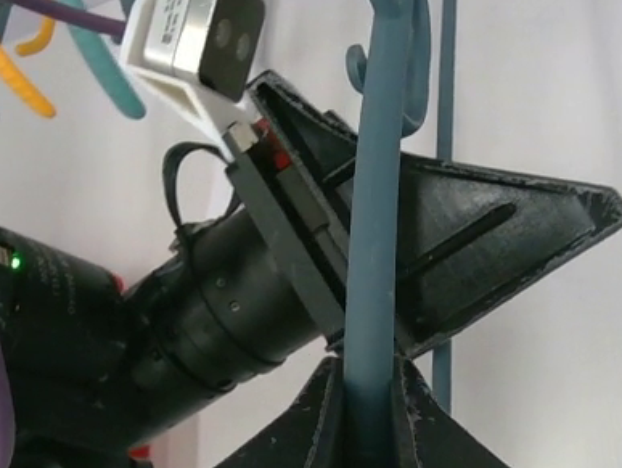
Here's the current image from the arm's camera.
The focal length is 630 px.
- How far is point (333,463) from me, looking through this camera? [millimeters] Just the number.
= 89
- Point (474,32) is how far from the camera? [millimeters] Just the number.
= 592
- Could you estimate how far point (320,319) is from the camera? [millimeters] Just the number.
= 198
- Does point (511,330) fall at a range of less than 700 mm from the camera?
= yes
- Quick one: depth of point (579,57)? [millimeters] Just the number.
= 532
